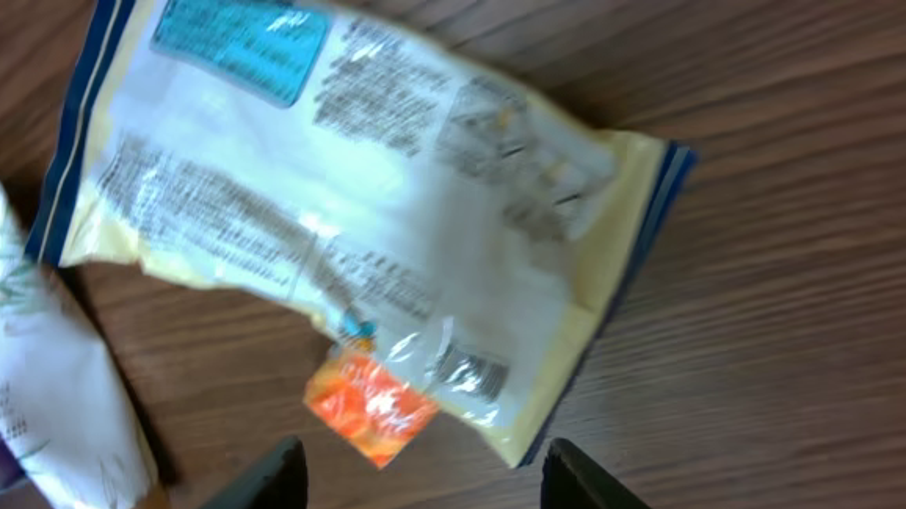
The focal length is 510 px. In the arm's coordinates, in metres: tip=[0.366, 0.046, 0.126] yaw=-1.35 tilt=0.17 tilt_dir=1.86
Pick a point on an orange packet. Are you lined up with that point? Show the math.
Orange packet: pixel (358, 398)
Going straight down, the gripper lands at: (463, 285)
Error right in the picture ≈ -0.047 m
Error up in the picture ≈ -0.074 m
Picture right, in the arm's axes = (cos(yaw), sin(yaw)) = (cos(-1.35), sin(-1.35)) = (0.219, -0.976)
Picture up, in the arm's axes = (-sin(yaw), cos(yaw)) = (0.976, 0.219)
Move = error right × picture right + error up × picture up = -0.047 × (0.219, -0.976) + (-0.074) × (0.976, 0.219) = (-0.083, 0.030) m
Target = tip + move = (0.366, 0.046) + (-0.083, 0.030) = (0.283, 0.076) m
Distance to move = √((-0.083)² + 0.030²) = 0.088 m
Lined up (within 0.02 m)? 0.088 ≥ 0.02, so no
